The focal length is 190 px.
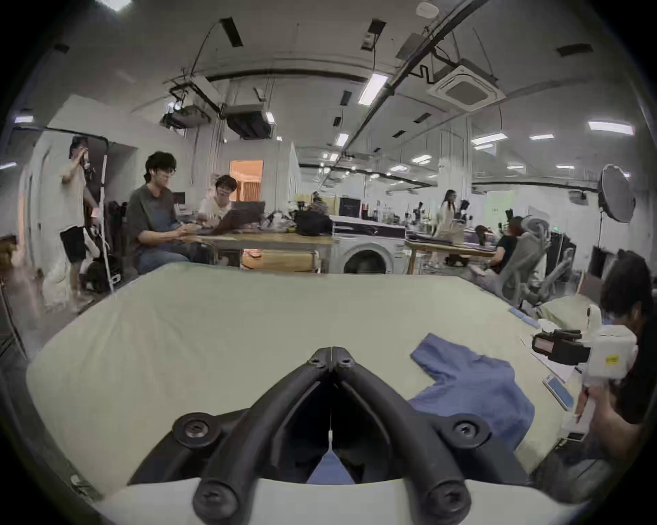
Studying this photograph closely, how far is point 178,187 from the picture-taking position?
4.12 meters

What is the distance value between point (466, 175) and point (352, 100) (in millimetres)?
4820

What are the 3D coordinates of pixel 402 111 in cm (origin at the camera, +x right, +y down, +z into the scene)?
(278.6, -571.7, 552.3)

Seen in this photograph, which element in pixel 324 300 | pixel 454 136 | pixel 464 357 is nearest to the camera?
pixel 464 357

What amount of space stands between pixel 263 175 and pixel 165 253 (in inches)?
209.29

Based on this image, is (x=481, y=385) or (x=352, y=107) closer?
(x=481, y=385)

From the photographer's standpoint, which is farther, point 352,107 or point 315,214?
point 352,107

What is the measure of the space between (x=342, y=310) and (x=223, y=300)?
1.484ft

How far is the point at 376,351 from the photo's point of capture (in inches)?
19.08

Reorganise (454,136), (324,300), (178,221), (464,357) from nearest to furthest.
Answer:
(464,357) → (324,300) → (178,221) → (454,136)

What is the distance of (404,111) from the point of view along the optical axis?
5522 mm

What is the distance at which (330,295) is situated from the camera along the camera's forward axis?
82.8 centimetres

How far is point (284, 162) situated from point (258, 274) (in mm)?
5672

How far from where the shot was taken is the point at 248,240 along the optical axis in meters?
1.10

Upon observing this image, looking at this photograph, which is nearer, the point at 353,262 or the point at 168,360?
the point at 168,360

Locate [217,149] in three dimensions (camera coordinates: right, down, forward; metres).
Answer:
(-3.458, -3.553, 4.756)

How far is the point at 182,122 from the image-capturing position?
11.109 feet

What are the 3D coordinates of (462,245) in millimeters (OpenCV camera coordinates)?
(1247, -168, 1537)

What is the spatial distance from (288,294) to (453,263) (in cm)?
424.7

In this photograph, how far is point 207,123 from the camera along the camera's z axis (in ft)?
13.03

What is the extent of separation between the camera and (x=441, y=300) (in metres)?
0.83

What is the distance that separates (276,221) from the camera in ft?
4.18

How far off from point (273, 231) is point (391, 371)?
1129mm
